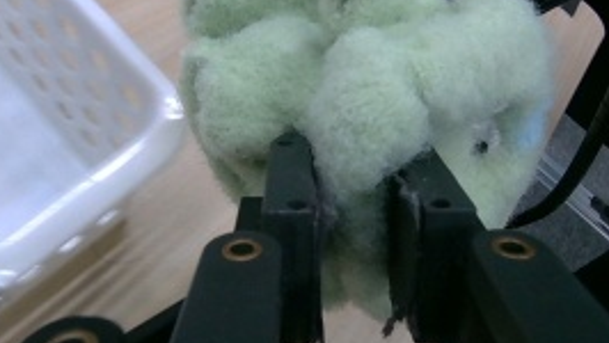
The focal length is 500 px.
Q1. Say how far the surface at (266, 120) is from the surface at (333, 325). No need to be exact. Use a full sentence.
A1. The estimated distance from the surface at (333, 325) to the surface at (266, 120) is 15 cm.

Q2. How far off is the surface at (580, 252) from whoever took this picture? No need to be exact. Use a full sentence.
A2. The distance between the lens and the surface at (580, 252) is 122 cm.

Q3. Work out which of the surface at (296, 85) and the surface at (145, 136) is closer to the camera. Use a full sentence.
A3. In this photo, of the surface at (296, 85) and the surface at (145, 136), the one closer to the camera is the surface at (296, 85).

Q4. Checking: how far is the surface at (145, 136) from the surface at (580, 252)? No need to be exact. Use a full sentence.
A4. The actual distance between the surface at (145, 136) and the surface at (580, 252) is close to 132 cm.

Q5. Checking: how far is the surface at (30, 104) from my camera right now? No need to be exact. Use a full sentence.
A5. The camera is separated from the surface at (30, 104) by 21 cm.

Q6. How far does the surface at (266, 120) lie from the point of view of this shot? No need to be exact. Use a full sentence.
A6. The camera sees the surface at (266, 120) at a depth of 9 cm.

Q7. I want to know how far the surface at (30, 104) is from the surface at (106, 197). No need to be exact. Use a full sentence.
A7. A straight line from the surface at (30, 104) to the surface at (106, 197) would be 11 cm long.

